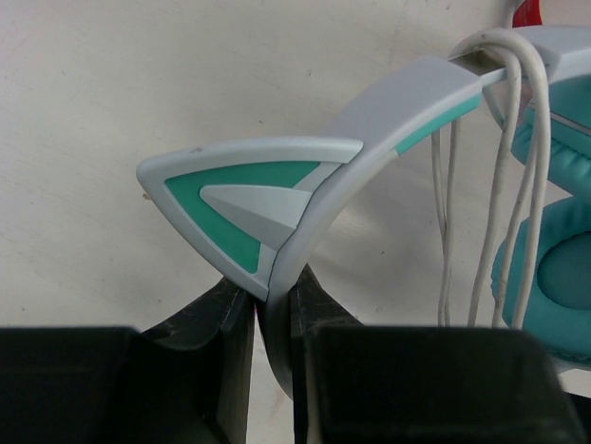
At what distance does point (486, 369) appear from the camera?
32mm

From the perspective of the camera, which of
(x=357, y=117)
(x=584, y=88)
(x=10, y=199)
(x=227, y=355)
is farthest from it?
(x=10, y=199)

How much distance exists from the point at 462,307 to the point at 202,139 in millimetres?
246

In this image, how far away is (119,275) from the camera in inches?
10.95

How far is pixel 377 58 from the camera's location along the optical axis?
28.6 cm

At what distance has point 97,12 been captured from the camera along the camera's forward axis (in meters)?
0.26

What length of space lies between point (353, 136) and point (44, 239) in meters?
0.27

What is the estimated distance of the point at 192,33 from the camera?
0.27 m

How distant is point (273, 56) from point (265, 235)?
21.9 centimetres

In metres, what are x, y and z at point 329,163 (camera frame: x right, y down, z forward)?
(0.008, -0.014, 0.092)

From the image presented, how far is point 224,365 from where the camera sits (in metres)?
0.07

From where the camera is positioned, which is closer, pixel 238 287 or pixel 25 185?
pixel 238 287

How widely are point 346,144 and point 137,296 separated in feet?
0.80

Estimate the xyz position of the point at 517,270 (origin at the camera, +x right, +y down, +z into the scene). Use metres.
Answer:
(0.111, 0.024, 0.187)

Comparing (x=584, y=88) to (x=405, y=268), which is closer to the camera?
(x=584, y=88)

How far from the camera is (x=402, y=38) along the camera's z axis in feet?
0.94

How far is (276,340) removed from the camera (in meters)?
0.11

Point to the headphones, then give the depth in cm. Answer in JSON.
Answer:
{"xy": [562, 278], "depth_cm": 17.4}
